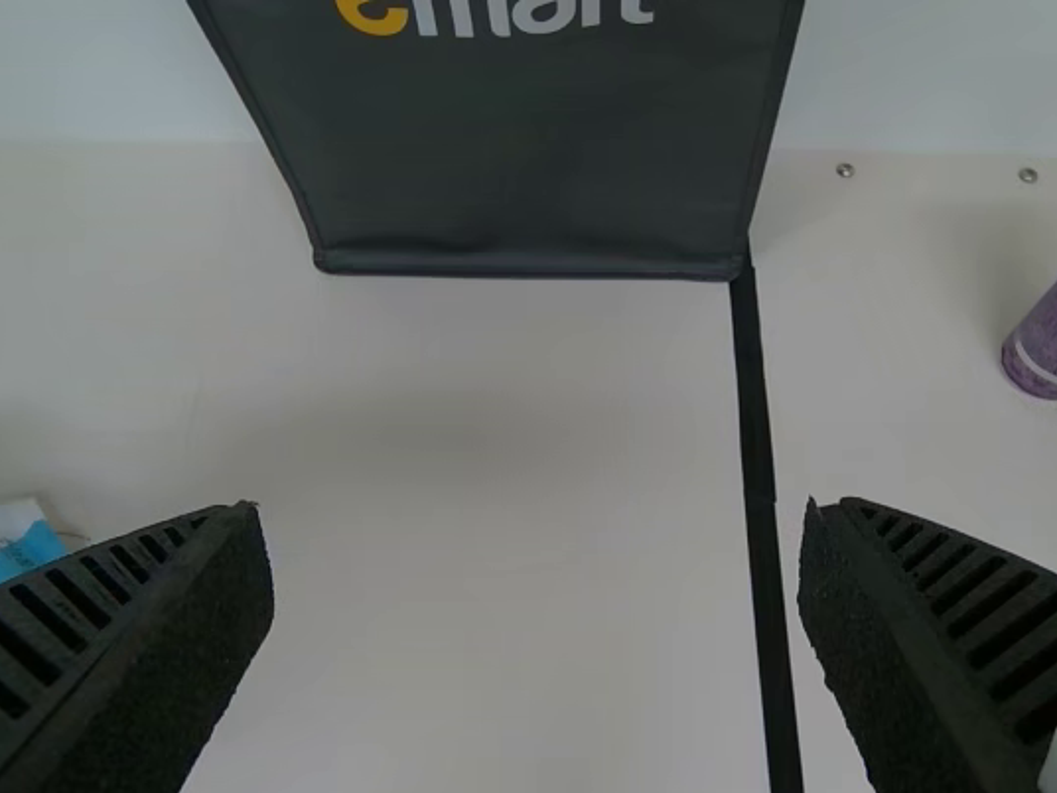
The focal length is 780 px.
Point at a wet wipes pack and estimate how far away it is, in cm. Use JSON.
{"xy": [12, 557], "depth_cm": 44.4}
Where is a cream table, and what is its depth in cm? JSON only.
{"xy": [472, 691], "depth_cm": 41.8}
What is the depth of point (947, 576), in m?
0.092
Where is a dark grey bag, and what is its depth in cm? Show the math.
Pixel: (533, 178)
Edges: (265, 141), (768, 141)
Apparent size = 768 − 265 = 503 px
True size ≈ 29.1 cm
Depth = focal length × true size ÷ apparent size = 780 × 29.1 ÷ 503 = 45.1 cm
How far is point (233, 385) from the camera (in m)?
0.498
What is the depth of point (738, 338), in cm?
52.0
